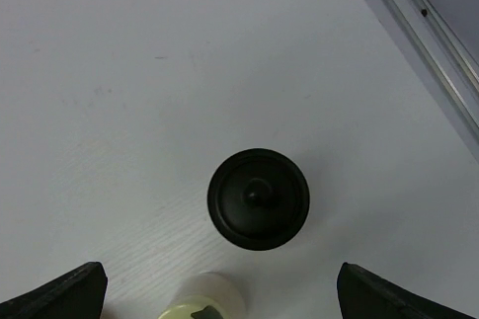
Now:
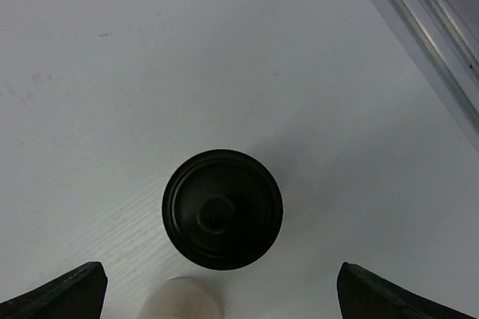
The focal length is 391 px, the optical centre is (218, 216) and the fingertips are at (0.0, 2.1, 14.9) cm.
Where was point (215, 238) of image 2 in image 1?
[252, 217]
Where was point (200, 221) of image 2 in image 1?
[243, 199]
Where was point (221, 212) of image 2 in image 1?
[260, 192]
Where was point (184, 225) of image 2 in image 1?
[225, 209]
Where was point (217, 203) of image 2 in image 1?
[257, 185]
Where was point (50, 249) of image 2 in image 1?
[95, 240]
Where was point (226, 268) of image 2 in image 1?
[259, 249]
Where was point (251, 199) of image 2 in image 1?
[283, 190]
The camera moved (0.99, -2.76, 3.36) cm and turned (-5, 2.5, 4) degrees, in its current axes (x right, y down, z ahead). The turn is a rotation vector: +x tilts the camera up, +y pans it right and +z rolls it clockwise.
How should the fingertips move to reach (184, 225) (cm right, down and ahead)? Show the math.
In image 1: (225, 209)
Lens distortion: small
Without the rotation = (225, 209) rotated by (5, -2.5, -4) degrees = (206, 175)
Parallax in y = 175 − 225 = -50 px
Pixels from centre = 175 − 216 = -41 px
Depth = (focal length × move down − pixels from centre × move ahead) ÷ parallax = (391 × (-2.76) − (-41) × 3.36) ÷ (-50) = (-1079.16 − (-137.76)) ÷ (-50) = -941.4 ÷ (-50) = 18.8 cm
Right of the camera = (x − centre x) × depth ÷ focal length = (184 − 218) × 18.8 ÷ 391 = -1.6 cm
Down from the camera = (y − centre y) × depth ÷ focal length = (225 − 216) × 18.8 ÷ 391 = 0.4 cm
From the fingertips = (right, down, depth) − fingertips = (-1.6, 0.4, 18.8) − (0.0, 2.1, 14.9) = (-1.6, -1.7, 3.9) cm
Between the fingers? no
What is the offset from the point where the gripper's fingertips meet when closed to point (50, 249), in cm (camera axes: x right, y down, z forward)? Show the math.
In image 1: (95, 240)
Lens distortion: small
Without the rotation = (95, 240) rotated by (5, -2.5, -4) degrees = (77, 215)
Parallax in y = 215 − 249 = -34 px
Pixels from centre = 215 − 216 = -1 px
Depth = (focal length × move down − pixels from centre × move ahead) ÷ parallax = (391 × (-2.76) − (-1) × 3.36) ÷ (-34) = (-1079.16 − (-3.36)) ÷ (-34) = -1075.8 ÷ (-34) = 31.6 cm
Right of the camera = (x − centre x) × depth ÷ focal length = (50 − 218) × 31.6 ÷ 391 = -13.6 cm
Down from the camera = (y − centre y) × depth ÷ focal length = (249 − 216) × 31.6 ÷ 391 = 2.7 cm
From the fingertips = (right, down, depth) − fingertips = (-13.6, 2.7, 31.6) − (0.0, 2.1, 14.9) = (-13.6, 0.6, 16.7) cm
Between the fingers? no
